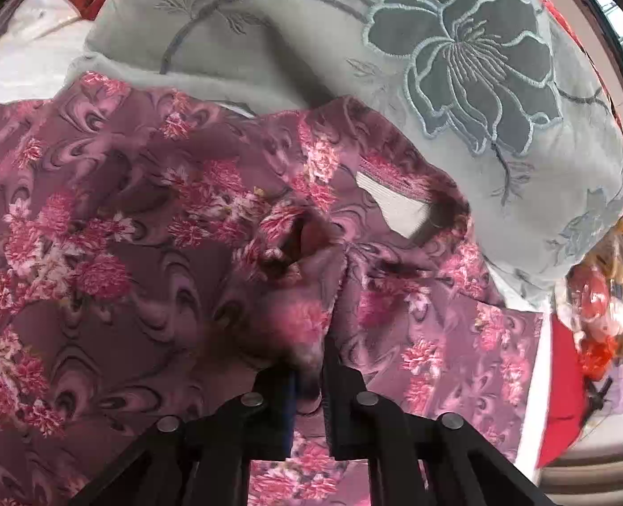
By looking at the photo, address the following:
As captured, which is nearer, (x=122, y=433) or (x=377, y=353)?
(x=122, y=433)

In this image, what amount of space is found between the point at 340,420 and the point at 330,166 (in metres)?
0.137

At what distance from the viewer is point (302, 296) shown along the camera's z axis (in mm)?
97

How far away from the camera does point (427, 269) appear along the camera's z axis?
0.517 ft

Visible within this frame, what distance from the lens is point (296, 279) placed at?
0.103m

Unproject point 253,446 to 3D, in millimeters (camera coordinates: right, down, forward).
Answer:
(-15, 50, 57)

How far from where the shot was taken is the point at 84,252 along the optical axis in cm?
9.5

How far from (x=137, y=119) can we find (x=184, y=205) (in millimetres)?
61

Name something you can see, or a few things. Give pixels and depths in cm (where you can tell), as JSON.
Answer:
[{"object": "pink flowered garment", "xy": [125, 248], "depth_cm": 10.5}, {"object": "grey flowered pillow", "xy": [348, 51]}]

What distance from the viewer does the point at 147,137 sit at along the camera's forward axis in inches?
4.64

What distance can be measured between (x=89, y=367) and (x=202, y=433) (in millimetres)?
69

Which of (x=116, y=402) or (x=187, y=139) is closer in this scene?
(x=116, y=402)

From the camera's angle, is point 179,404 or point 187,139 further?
point 187,139

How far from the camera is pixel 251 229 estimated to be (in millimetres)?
127

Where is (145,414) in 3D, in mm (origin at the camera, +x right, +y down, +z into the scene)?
(-69, 66, 84)

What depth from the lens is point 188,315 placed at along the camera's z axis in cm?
10.7

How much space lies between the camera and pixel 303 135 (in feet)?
0.514

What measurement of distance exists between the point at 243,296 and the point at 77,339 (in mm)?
79
